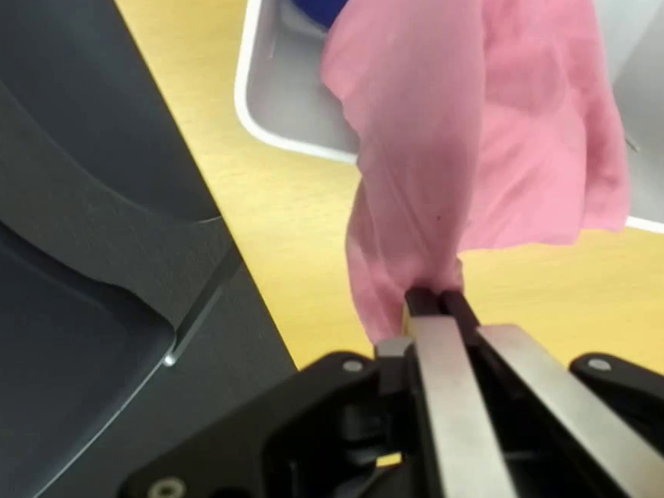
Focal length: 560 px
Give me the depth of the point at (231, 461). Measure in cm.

Its depth is about 8.9 centimeters.

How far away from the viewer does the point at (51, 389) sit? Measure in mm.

646 millimeters.

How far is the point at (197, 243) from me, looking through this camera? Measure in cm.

Somewhere near 146.6 centimeters.

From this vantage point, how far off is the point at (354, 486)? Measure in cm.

I'd say 11.8 centimeters.

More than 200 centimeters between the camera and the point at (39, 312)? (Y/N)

N

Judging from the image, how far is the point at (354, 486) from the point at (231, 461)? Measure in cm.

Estimated: 4.0 centimeters.

